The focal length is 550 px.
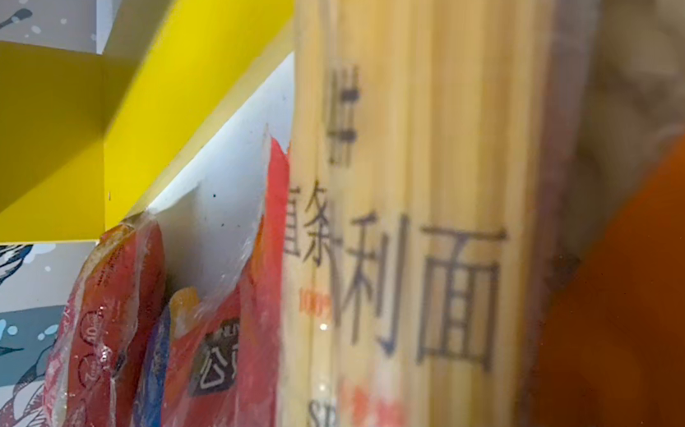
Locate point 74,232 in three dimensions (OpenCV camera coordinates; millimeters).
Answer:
(-272, 16, 621)

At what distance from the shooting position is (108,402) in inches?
14.88

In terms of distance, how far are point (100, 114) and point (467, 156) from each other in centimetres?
66.0

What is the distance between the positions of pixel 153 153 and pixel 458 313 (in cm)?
43.3

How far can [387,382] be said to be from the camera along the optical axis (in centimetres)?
6.3

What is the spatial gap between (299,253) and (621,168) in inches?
2.56

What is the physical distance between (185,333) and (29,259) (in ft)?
1.915

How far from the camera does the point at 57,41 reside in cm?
82.5

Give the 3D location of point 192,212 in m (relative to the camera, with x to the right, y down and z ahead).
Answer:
(-0.102, -0.002, 0.408)

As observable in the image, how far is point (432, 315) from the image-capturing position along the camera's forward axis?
0.198 ft

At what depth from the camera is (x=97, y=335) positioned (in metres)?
0.385

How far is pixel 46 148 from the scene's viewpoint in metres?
0.620

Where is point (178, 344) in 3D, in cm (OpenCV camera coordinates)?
(-8.0, 6.0, 29.7)

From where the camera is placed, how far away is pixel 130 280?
38.0 cm

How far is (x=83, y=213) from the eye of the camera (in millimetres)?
628

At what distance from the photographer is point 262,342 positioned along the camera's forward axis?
186 mm
